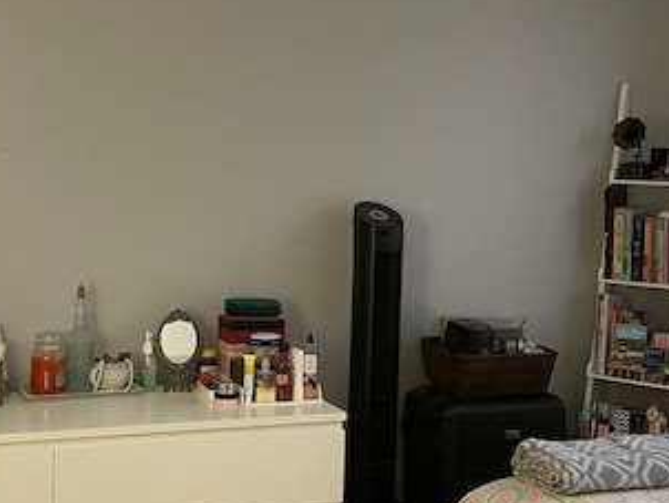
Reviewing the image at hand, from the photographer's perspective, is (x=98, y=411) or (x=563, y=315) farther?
(x=563, y=315)

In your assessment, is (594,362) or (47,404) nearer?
(47,404)

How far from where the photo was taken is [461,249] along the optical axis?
3.90 metres

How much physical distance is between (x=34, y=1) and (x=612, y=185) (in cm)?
219

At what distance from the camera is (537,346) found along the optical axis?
385 cm

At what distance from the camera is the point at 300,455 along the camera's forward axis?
10.1 ft

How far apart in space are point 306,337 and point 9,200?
1107mm

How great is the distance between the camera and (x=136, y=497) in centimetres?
288

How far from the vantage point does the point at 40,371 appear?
3160 millimetres

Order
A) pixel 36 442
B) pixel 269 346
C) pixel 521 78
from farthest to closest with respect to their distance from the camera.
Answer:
pixel 521 78 > pixel 269 346 > pixel 36 442

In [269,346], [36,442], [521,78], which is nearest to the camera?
[36,442]

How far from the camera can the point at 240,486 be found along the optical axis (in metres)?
3.00

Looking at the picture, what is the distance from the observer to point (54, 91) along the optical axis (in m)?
3.26

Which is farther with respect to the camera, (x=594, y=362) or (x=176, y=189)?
(x=594, y=362)

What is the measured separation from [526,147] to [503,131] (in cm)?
11

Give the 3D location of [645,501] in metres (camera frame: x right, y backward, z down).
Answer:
(0.83, -2.89, 0.67)

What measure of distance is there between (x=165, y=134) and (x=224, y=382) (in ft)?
2.73

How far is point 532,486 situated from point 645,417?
1193 millimetres

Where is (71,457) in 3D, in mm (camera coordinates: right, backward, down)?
(-710, -2806, 558)

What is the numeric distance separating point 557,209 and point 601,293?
354 mm

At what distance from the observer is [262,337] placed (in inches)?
131

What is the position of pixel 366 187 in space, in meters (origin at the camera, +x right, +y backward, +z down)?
(0.11, -3.72, -0.22)

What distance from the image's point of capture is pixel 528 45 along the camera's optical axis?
13.0ft
